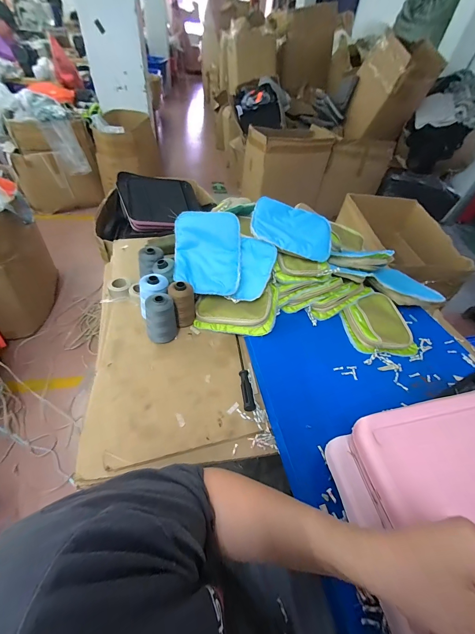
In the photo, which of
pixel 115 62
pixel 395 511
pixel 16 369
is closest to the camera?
pixel 395 511

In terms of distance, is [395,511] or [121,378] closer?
[395,511]

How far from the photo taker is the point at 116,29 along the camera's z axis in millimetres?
1809

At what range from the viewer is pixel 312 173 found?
212.2 centimetres

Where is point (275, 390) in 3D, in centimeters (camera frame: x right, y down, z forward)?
(8.0, 15.5, 55.0)

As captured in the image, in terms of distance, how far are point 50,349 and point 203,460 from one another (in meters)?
1.271

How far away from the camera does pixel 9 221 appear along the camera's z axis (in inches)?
43.24

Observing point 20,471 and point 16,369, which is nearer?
point 20,471

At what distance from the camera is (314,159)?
205.8 cm

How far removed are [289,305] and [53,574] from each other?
2.165ft

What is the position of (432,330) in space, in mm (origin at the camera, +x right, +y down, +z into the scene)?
(545, 37, 732)

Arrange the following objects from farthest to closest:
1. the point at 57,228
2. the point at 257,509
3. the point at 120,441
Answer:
the point at 57,228, the point at 120,441, the point at 257,509

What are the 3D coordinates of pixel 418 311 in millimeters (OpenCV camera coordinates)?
(536, -16, 778)

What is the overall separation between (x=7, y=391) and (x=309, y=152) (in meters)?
2.369

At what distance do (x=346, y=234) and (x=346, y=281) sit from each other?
0.316 meters

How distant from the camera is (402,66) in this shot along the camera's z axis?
1.925 metres

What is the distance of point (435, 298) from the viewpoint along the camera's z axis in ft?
2.375

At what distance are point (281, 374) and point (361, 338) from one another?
24.0cm

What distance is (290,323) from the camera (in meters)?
0.683

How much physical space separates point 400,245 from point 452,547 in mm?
1597

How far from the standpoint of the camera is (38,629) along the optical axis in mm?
108

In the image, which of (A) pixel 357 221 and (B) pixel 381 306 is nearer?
(B) pixel 381 306

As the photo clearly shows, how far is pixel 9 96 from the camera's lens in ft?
5.991
